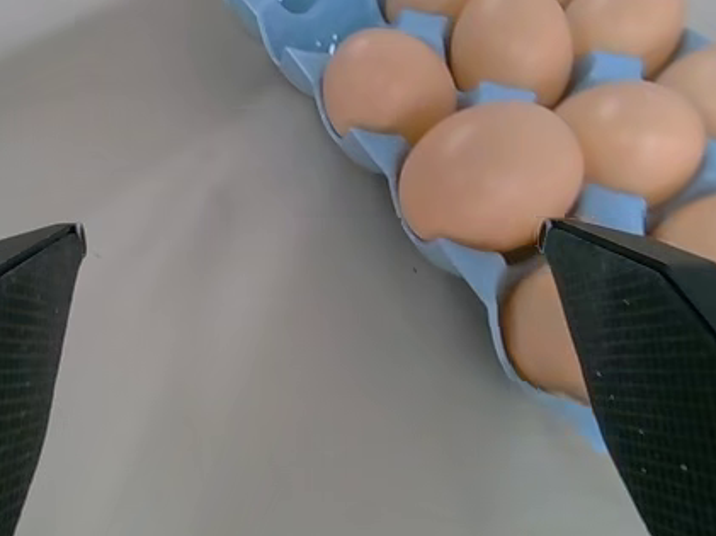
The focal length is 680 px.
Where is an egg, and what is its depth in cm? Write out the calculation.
Pixel: (499, 169)
Endpoints: (400, 176), (582, 176)
Size in pixels = 582 - 400 = 182 px
True size ≈ 5.0 cm
Depth = focal length * true size / size in pixels = 680 * 5.0 / 182 = 18.7 cm
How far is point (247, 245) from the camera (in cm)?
21.6
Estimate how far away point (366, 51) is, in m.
0.218
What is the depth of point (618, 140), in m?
0.198
